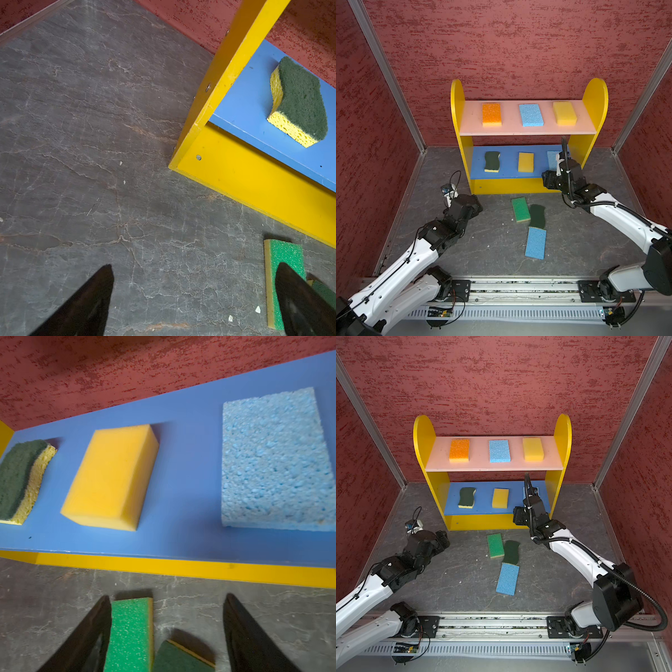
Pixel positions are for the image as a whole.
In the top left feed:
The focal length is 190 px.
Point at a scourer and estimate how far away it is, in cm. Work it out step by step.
Position in the image: (303, 98)
Opposite edges: (270, 83), (327, 124)
Span in the image = √((327 - 270)² + (124 - 83)²) = 70 px
Real span ≈ 8.7 cm
Depth = focal length · real span / span in the image = 190 · 8.7 / 70 = 23.6 cm
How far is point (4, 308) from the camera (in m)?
0.188
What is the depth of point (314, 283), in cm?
31.4
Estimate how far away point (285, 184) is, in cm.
38.8
